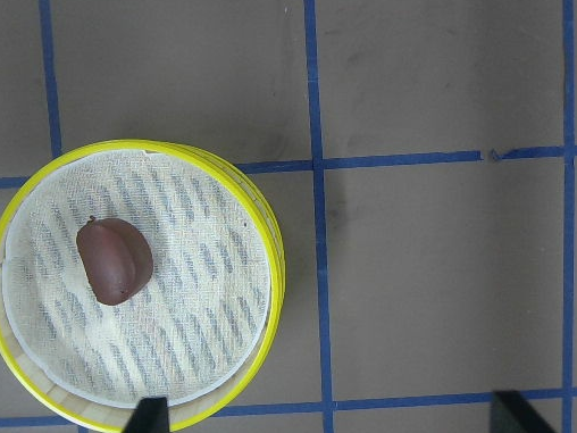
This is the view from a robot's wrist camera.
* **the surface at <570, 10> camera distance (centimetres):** 47.9
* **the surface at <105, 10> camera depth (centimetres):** 47.9
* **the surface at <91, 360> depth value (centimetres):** 43.2
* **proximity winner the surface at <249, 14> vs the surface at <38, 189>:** surface at <38, 189>
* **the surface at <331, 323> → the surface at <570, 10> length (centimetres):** 36.9
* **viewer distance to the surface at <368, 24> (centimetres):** 48.1
